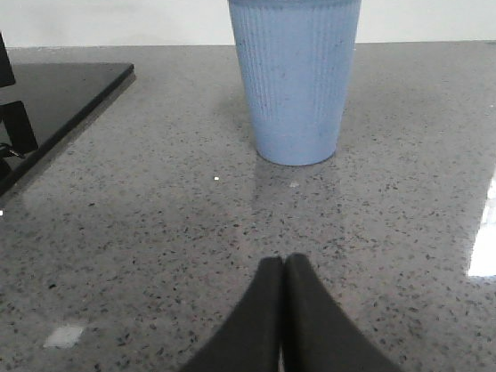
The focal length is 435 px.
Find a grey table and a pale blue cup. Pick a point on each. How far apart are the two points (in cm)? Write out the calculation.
Grey table: pixel (401, 189), depth ~ 26.2 cm
Pale blue cup: pixel (294, 64), depth ~ 24.2 cm
Difference in the image plane ~ 9.5 cm
Depth difference = 26.2 - 24.2 = 2.0 cm
Straight-line distance = sqrt(difference in the image plane**2 + depth difference**2) = sqrt(9.5**2 + 2.0**2) = 9.7 cm
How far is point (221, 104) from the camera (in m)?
0.387
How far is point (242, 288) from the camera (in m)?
0.195
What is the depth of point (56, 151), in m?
0.310
